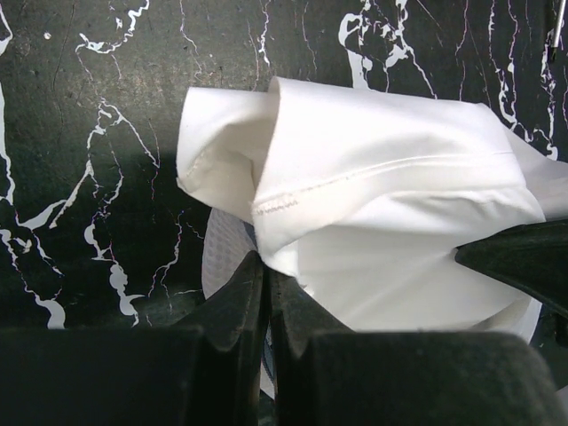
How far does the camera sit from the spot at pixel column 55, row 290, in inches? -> 7.1 inches
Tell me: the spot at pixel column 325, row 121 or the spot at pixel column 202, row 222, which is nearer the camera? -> the spot at pixel column 325, row 121
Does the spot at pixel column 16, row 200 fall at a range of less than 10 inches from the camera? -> yes
